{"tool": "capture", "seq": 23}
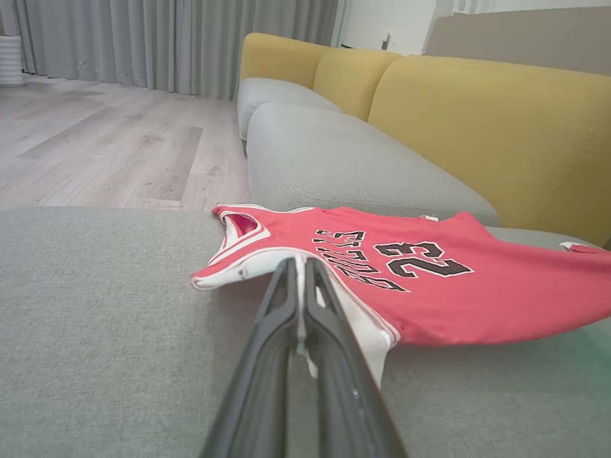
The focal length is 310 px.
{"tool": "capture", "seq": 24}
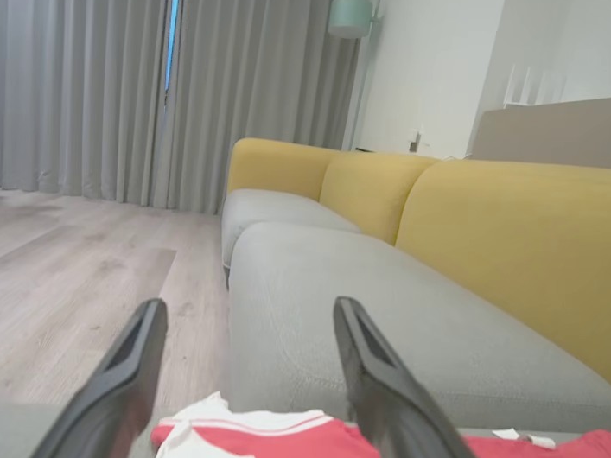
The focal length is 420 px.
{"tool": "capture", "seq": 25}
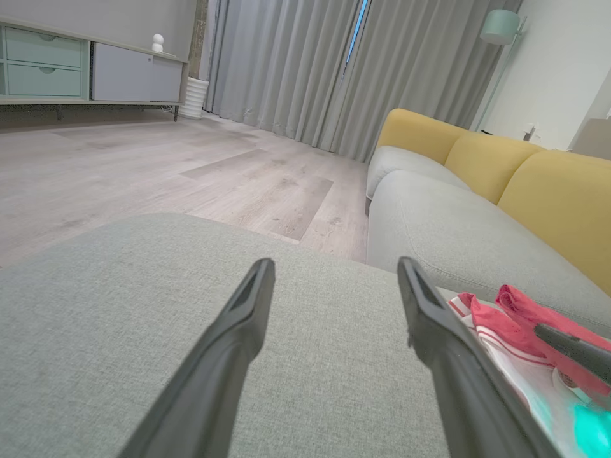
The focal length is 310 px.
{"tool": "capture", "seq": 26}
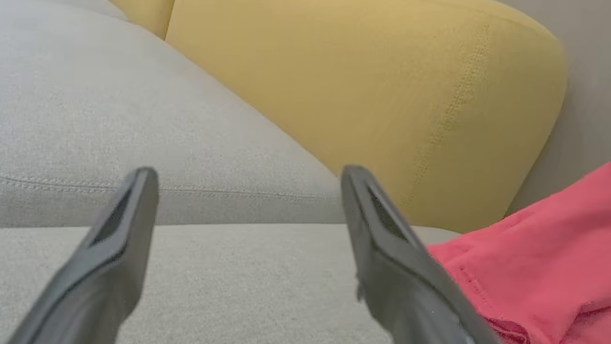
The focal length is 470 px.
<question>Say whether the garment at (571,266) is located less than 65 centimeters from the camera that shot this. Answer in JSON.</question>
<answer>{"value": true}</answer>
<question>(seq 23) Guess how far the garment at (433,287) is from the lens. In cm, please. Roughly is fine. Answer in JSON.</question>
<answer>{"value_cm": 29}</answer>
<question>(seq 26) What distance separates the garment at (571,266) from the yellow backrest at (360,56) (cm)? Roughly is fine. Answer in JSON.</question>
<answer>{"value_cm": 54}</answer>
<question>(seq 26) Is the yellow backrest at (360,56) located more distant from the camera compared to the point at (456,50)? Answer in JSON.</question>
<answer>{"value": true}</answer>
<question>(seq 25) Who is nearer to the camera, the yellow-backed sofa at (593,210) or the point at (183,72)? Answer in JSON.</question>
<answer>{"value": "yellow-backed sofa at (593,210)"}</answer>
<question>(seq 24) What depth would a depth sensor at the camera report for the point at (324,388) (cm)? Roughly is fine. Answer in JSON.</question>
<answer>{"value_cm": 53}</answer>
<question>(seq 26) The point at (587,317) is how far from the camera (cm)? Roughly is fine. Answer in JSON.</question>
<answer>{"value_cm": 33}</answer>
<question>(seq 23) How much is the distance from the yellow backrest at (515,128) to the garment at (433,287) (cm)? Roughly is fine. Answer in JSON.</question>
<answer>{"value_cm": 74}</answer>
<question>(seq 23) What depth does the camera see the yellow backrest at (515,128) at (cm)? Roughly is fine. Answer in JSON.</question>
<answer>{"value_cm": 81}</answer>
